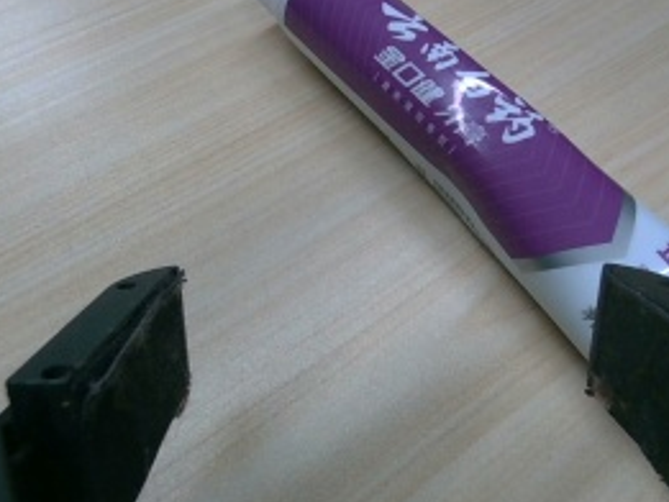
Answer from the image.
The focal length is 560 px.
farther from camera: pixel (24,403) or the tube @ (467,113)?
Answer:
the tube @ (467,113)
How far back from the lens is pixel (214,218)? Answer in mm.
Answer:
152 mm
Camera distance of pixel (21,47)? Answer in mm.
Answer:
185 mm
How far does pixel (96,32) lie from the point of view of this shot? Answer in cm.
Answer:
18.9 cm
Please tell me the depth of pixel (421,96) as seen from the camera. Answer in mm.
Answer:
140 mm
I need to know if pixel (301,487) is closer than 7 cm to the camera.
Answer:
nope
